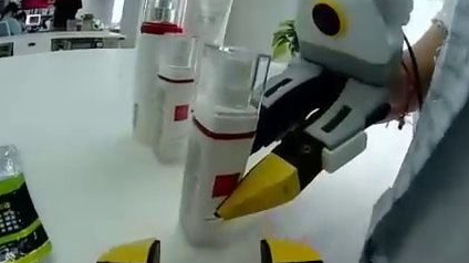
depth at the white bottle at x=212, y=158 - 11 centimetres.
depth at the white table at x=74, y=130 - 25 centimetres.
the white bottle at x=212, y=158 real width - 3 centimetres.
